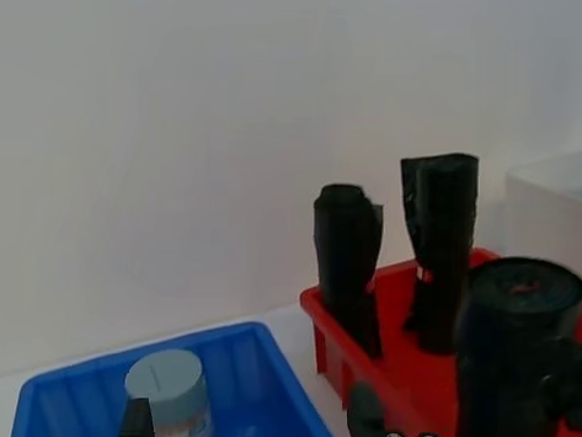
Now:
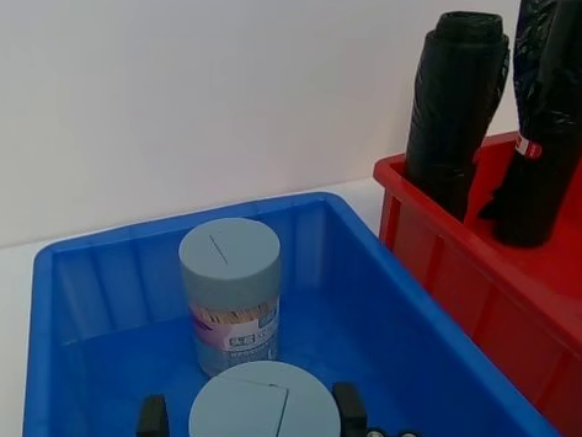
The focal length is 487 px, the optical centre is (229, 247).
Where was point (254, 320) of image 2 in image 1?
[184, 432]
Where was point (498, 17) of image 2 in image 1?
[361, 189]
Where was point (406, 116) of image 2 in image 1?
hidden
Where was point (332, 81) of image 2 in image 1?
[273, 225]
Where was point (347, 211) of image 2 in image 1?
[267, 337]
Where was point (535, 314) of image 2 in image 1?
[401, 418]
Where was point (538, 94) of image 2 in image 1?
[419, 233]
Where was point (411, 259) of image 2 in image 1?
[336, 372]
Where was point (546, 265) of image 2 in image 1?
hidden
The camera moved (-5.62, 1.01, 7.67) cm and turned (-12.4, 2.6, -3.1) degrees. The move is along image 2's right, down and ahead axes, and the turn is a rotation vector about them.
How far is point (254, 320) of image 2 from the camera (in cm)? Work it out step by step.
Match in image 1: (184, 432)
Lens distortion: small
Without the rotation = (184, 432) rotated by (12.4, -2.6, 3.1) degrees = (158, 317)
Parallax in x = 158 - 254 = -96 px
Pixels from centre = 158 - 229 = -71 px
Depth = (focal length · move right - pixels from centre · move ahead) / parallax = (487 · (-5.62) - (-71) · 7.67) / (-96) = (-2736.94 - (-544.57)) / (-96) = -2192.37 / (-96) = 22.8 cm
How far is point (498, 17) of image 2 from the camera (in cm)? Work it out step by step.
Match in image 1: (361, 189)
Lens distortion: small
Without the rotation = (361, 189) rotated by (12.4, -2.6, 3.1) degrees = (349, 86)
Parallax in x = 349 - 498 = -149 px
Pixels from centre = 349 - 229 = 120 px
Depth = (focal length · move right - pixels from centre · move ahead) / parallax = (487 · (-5.62) - 120 · 7.67) / (-149) = (-2736.94 - 920.4) / (-149) = -3657.34 / (-149) = 24.5 cm
